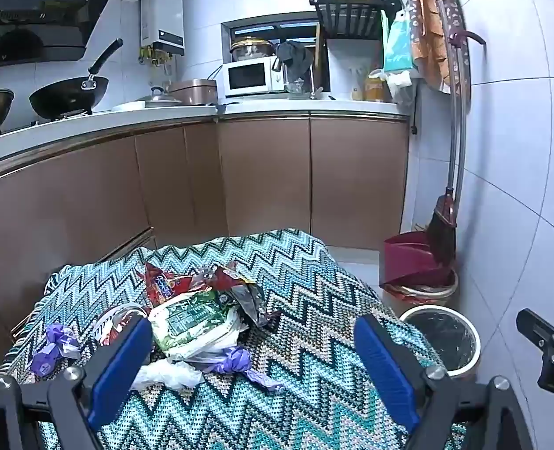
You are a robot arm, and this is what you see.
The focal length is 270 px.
1. The spot at pixel <425, 259> vs the spot at pixel <287, 210>: is the first one farther from the camera?
No.
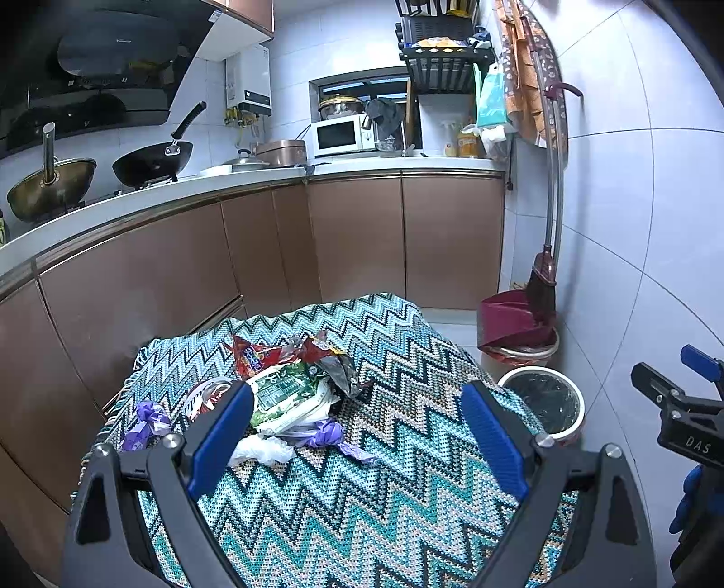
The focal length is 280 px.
2. The spot at pixel <416, 169> vs the spot at pixel <492, 87>: is the first one farther from the camera?
Yes.
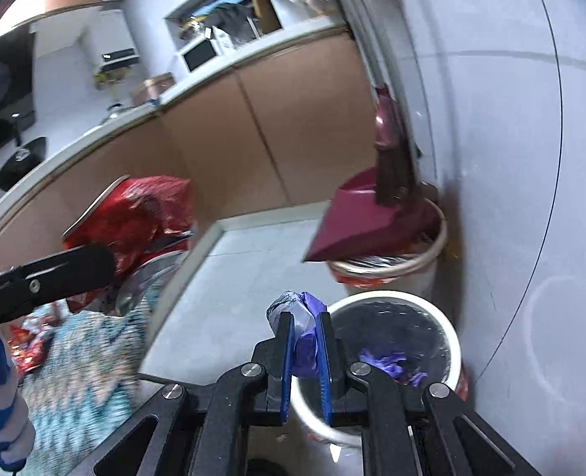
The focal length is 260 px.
3. The spot at pixel <204, 266> vs the spot at pixel <188, 316>: is the first one farther from the camera?
Yes.
